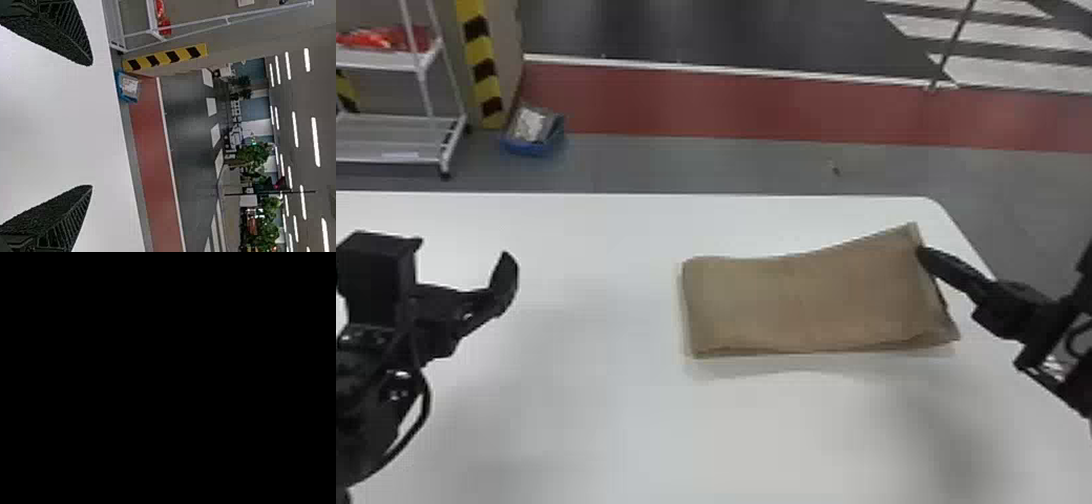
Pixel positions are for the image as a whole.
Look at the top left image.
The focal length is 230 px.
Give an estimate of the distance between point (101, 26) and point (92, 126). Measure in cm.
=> 19.6 centimetres
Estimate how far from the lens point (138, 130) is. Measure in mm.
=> 2442 millimetres
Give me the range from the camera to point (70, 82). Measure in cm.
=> 35.5 centimetres
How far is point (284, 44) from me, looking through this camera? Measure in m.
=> 1.984 metres
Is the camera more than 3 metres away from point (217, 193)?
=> Yep
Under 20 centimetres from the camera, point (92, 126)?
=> Nope
